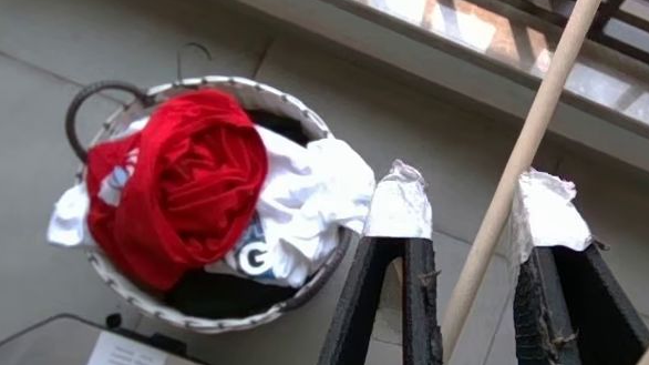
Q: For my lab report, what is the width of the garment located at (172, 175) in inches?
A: about 9.8 inches
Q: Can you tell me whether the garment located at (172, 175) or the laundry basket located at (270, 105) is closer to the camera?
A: the garment
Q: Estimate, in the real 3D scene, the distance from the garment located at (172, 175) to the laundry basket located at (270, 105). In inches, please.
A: about 7.9 inches
